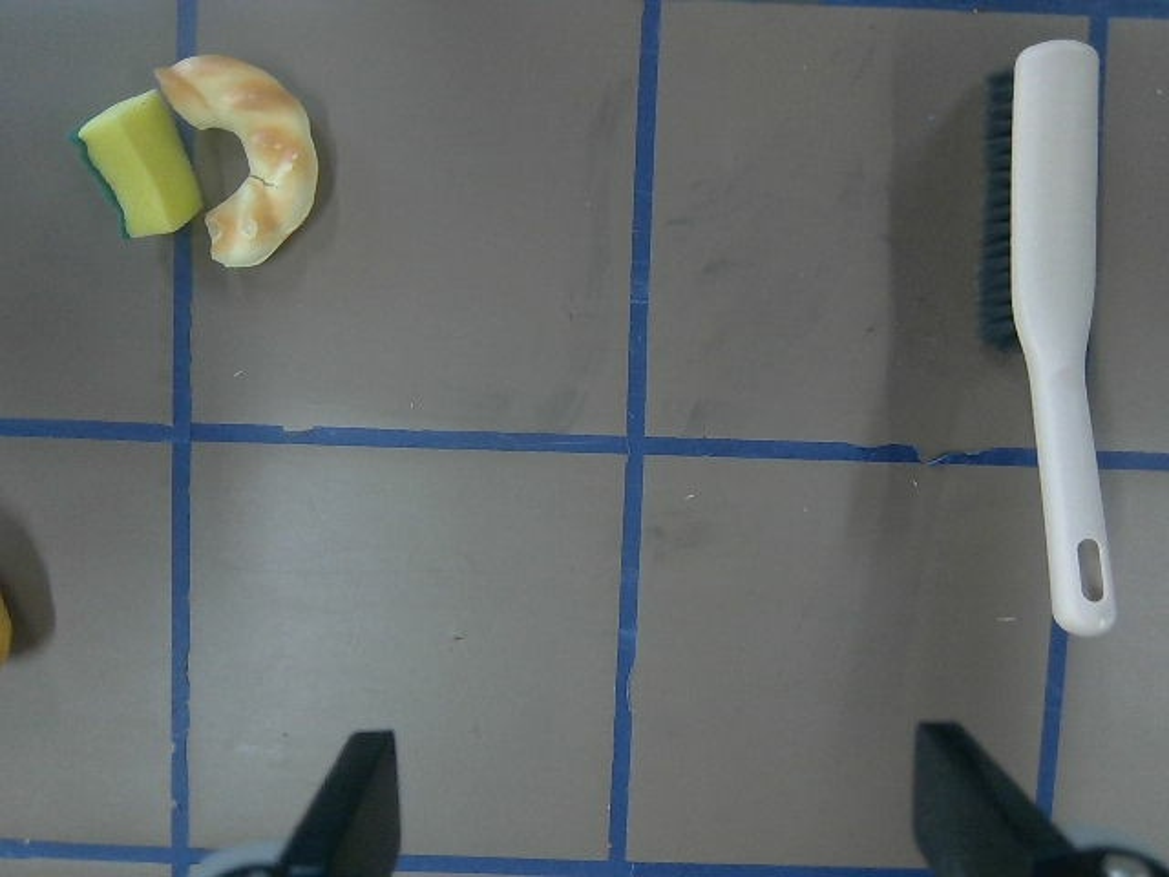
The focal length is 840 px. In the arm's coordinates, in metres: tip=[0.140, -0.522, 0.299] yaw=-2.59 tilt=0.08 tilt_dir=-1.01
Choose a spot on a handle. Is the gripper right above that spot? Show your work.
Handle: at (1078, 552)
Going straight down, the gripper lands at: (613, 539)
Gap right in the picture ≈ 0.209 m
Gap up in the picture ≈ 0.002 m
Picture right, in the arm's axes = (cos(yaw), sin(yaw)) = (cos(-2.59), sin(-2.59)) = (-0.852, -0.524)
Picture up, in the arm's axes = (-sin(yaw), cos(yaw)) = (0.524, -0.852)
Move = gap right × picture right + gap up × picture up = 0.209 × (-0.852, -0.524) + 0.002 × (0.524, -0.852) = (-0.177, -0.111) m
Goal = tip + move = (0.140, -0.522) + (-0.177, -0.111) = (-0.037, -0.633) m
Distance to move = √((-0.177)² + (-0.111)²) = 0.209 m
Lined up (within 0.02 m)? 0.209 ≥ 0.02, so no
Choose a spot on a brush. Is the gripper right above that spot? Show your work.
Brush: at (1042, 108)
Going straight down, the gripper lands at: (613, 539)
Gap right in the picture ≈ 0.201 m
Gap up in the picture ≈ 0.207 m
Picture right, in the arm's axes = (cos(yaw), sin(yaw)) = (cos(-2.59), sin(-2.59)) = (-0.852, -0.524)
Picture up, in the arm's axes = (-sin(yaw), cos(yaw)) = (0.524, -0.852)
Move = gap right × picture right + gap up × picture up = 0.201 × (-0.852, -0.524) + 0.207 × (0.524, -0.852) = (-0.063, -0.282) m
Goal = tip + move = (0.140, -0.522) + (-0.063, -0.282) = (0.077, -0.804) m
Distance to move = √((-0.063)² + (-0.282)²) = 0.289 m
Lined up (within 0.02 m)? 0.289 ≥ 0.02, so no
